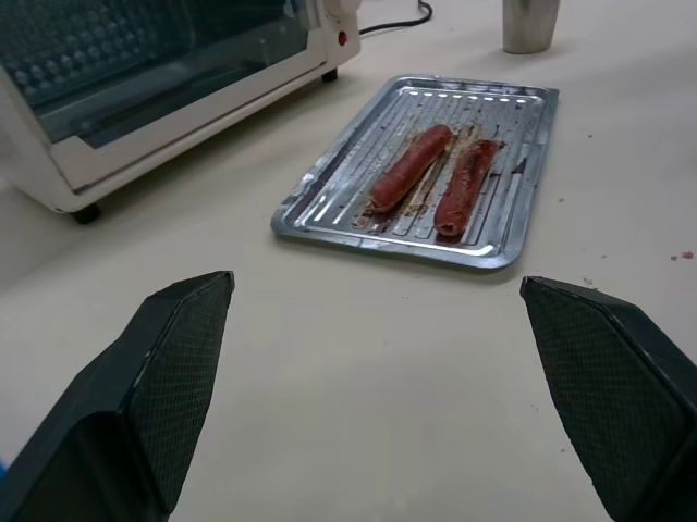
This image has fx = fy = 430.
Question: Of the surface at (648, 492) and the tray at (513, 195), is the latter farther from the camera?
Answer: yep

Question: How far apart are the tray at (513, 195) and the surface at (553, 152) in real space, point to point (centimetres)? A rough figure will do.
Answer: 6 centimetres

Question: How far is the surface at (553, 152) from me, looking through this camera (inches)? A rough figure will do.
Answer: 11 inches

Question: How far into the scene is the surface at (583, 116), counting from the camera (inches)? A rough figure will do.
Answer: 12 inches

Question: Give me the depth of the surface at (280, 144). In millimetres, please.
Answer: 355 millimetres

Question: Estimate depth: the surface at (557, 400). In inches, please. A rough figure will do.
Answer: 3 inches

